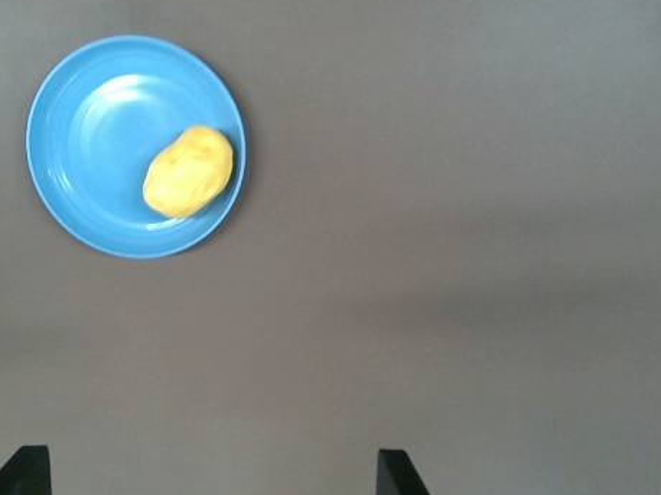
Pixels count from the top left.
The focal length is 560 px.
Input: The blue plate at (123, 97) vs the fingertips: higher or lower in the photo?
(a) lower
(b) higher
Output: (b) higher
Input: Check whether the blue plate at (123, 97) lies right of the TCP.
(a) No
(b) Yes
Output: (a) No
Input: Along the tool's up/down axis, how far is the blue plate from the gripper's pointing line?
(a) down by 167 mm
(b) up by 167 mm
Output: (b) up by 167 mm
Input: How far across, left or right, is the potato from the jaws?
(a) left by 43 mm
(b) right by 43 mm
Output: (a) left by 43 mm
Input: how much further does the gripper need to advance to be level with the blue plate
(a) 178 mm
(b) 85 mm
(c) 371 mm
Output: (c) 371 mm
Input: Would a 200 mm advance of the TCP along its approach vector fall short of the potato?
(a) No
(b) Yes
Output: (b) Yes
